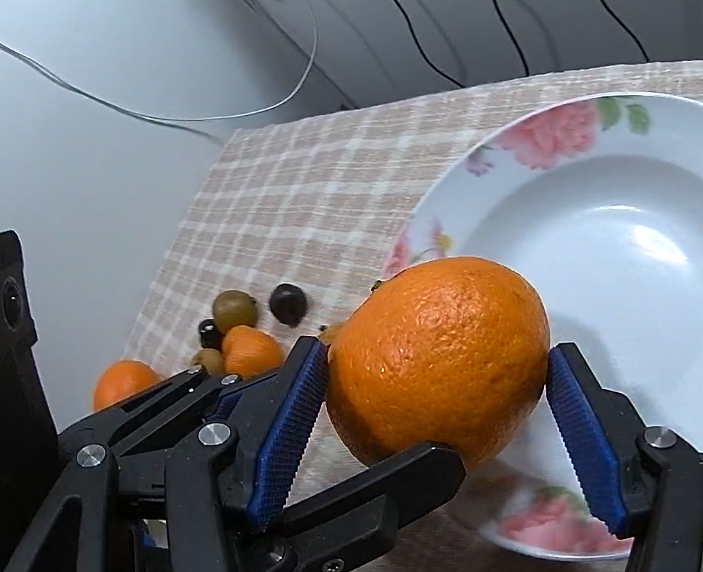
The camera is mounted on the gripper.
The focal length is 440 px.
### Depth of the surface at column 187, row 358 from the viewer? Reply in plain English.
Estimated at 35.0 cm.

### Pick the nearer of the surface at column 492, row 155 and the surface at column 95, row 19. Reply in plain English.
I'd say the surface at column 492, row 155.

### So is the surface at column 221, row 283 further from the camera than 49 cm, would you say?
no

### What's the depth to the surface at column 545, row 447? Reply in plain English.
It's 13.9 cm away.

